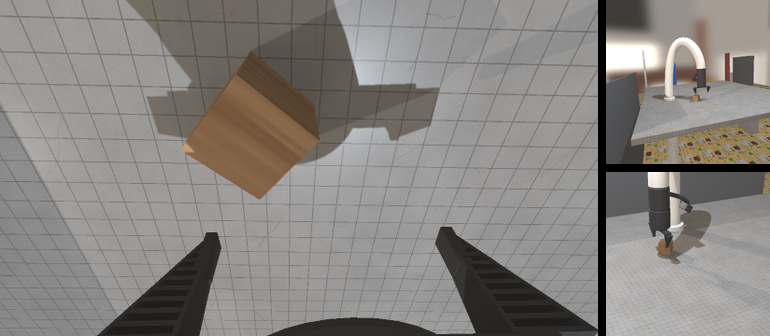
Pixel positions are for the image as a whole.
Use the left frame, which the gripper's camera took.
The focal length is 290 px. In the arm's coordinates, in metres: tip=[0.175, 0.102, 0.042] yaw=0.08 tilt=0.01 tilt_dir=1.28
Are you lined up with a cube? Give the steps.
Cube: at (254, 129)
Where the gripper would land: (318, 161)
Offset right in the image ~ -0.029 m
Offset up in the image ~ 0.040 m
Image right, in the arm's axes = (cos(yaw), sin(yaw)) = (cos(0.08), sin(0.08)) = (0.997, 0.080)
Image up, in the arm's axes = (-sin(yaw), cos(yaw)) = (-0.080, 0.997)
Move = offset right * image right + offset up * image up = -0.029 * (0.997, 0.080) + 0.040 * (-0.080, 0.997) = (-0.032, 0.038) m
New position = tip + move = (0.175, 0.102) + (-0.032, 0.038) = (0.143, 0.140) m
Distance to move = sqrt((-0.032)**2 + 0.038**2) = 0.050 m
Lined up (within 0.02 m)? 0.050 >= 0.02, so no
